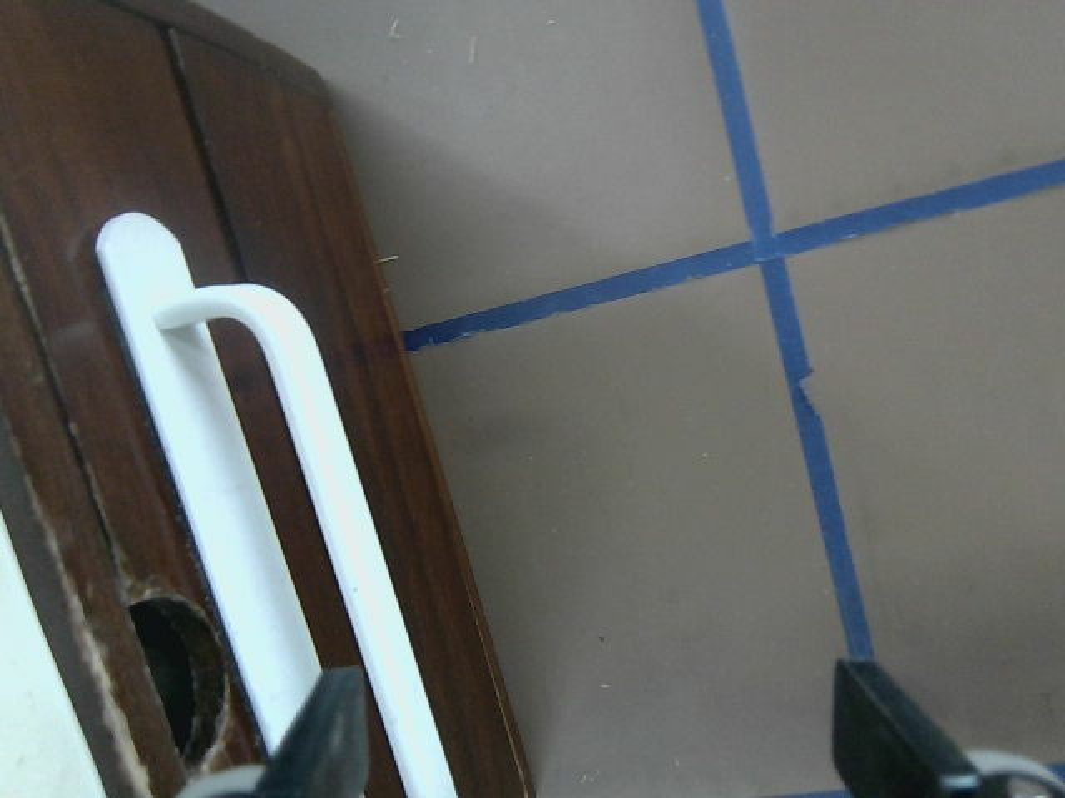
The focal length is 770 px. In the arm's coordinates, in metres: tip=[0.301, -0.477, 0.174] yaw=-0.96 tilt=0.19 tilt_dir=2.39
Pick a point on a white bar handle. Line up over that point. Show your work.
White bar handle: pixel (163, 315)
Spot straight below the gripper: (641, 480)
Error right in the image ≈ -0.100 m
Error up in the image ≈ 0.077 m
Image right, in the arm's axes = (cos(yaw), sin(yaw)) = (cos(-0.96), sin(-0.96)) = (0.574, -0.819)
Image up, in the arm's axes = (-sin(yaw), cos(yaw)) = (0.819, 0.574)
Move = error right * image right + error up * image up = -0.100 * (0.574, -0.819) + 0.077 * (0.819, 0.574) = (0.006, 0.126) m
Target = tip + move = (0.301, -0.477) + (0.006, 0.126) = (0.307, -0.351) m
Length of the move = sqrt(0.006^2 + 0.126^2) = 0.126 m
Lined up before the move (within 0.02 m)? 0.126 >= 0.02, so no
